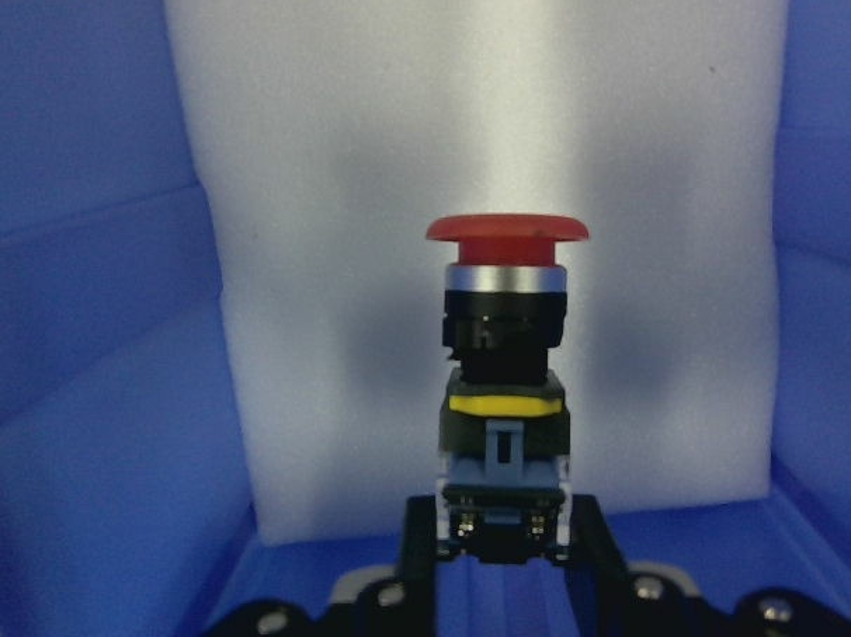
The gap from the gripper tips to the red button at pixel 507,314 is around 59 millimetres.
